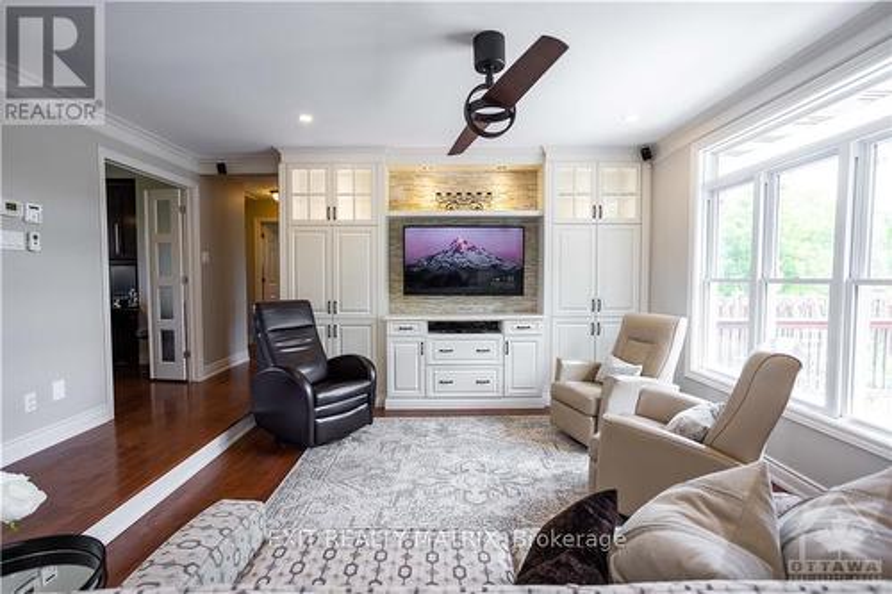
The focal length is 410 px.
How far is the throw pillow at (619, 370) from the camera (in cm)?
315.8
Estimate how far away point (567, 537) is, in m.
0.870
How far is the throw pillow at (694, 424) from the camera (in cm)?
193.0
